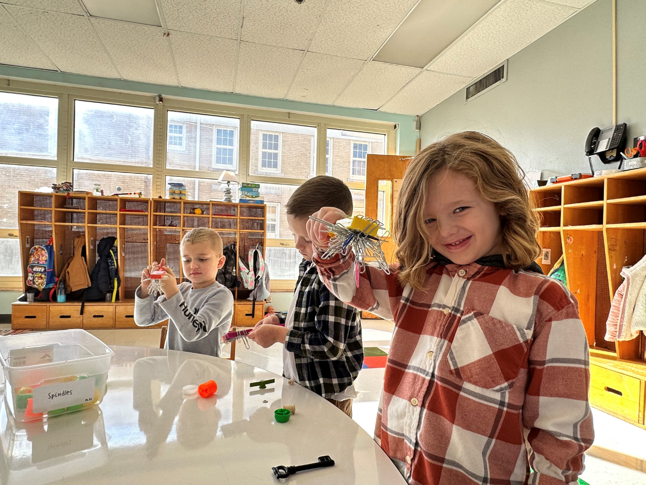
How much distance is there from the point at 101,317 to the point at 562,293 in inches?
193

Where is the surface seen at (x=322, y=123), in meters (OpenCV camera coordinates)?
(-0.01, -1.80, 5.67)

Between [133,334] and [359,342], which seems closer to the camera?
[359,342]

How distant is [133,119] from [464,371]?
18.2ft

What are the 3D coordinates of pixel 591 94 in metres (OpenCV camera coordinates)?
(2.20, -1.21, 3.06)

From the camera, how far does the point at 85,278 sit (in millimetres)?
4539

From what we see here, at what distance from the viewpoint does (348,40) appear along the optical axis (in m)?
3.69

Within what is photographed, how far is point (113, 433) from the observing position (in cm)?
75

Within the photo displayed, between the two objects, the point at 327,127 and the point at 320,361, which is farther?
the point at 327,127

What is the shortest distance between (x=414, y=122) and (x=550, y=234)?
129 inches

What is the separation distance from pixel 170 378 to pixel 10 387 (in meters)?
0.35

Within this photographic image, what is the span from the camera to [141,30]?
3.63m

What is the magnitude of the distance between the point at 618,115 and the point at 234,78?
3.99m

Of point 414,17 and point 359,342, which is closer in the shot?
point 359,342

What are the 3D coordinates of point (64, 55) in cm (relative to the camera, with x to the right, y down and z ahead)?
(-290, -210, 420)

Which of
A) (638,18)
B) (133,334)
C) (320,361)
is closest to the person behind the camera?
(320,361)

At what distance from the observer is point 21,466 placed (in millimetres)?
629

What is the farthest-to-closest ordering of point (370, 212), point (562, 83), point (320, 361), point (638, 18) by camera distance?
point (370, 212) → point (562, 83) → point (638, 18) → point (320, 361)

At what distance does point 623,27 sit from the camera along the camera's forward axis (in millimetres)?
2799

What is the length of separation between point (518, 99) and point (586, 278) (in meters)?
1.96

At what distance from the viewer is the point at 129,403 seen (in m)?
0.88

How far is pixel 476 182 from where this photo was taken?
2.61ft

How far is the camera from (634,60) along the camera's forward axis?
8.95 feet
